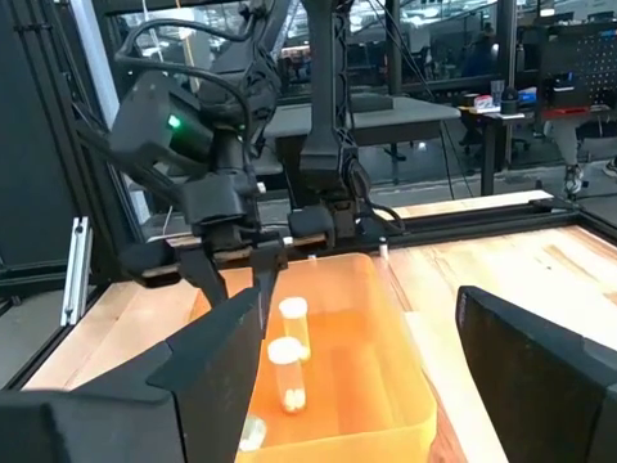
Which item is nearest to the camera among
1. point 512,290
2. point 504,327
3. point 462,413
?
point 504,327

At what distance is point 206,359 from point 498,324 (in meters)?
0.056

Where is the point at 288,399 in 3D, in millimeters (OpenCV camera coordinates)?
(-16, 139, 346)

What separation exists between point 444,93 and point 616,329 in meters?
3.124

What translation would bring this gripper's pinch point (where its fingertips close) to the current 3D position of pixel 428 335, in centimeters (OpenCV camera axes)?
(11.0, 8.9, 31.8)

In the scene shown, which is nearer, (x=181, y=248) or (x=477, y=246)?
(x=181, y=248)

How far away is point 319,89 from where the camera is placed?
54.6cm

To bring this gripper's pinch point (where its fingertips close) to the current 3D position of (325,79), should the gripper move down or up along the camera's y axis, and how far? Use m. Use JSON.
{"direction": "up", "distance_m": 0.217}

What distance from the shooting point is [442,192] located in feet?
10.808

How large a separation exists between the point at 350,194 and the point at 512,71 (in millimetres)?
3008

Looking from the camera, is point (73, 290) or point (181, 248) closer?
point (181, 248)

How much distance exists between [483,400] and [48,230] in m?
3.025

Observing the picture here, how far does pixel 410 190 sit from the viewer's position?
11.278 feet

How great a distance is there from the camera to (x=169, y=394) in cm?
5.8

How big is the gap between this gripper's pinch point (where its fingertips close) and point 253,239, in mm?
238

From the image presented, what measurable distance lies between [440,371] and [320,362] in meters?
0.113

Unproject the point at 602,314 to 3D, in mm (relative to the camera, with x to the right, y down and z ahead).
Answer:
(308, 87, 419)

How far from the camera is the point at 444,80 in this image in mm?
3155

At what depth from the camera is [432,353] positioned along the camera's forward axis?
0.399m

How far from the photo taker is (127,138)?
0.313 meters

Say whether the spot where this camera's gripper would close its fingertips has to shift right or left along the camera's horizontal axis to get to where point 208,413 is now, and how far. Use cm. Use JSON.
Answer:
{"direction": "left", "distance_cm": 3.2}

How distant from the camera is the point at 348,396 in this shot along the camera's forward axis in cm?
36.1

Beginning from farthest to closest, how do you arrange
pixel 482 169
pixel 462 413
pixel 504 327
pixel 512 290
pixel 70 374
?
pixel 482 169 → pixel 512 290 → pixel 70 374 → pixel 462 413 → pixel 504 327

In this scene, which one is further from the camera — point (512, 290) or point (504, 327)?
point (512, 290)

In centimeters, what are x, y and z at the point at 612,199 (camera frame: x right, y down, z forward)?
(218.1, -22.7, 286.2)

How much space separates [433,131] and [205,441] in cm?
98.9

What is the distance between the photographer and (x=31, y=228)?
8.457 ft
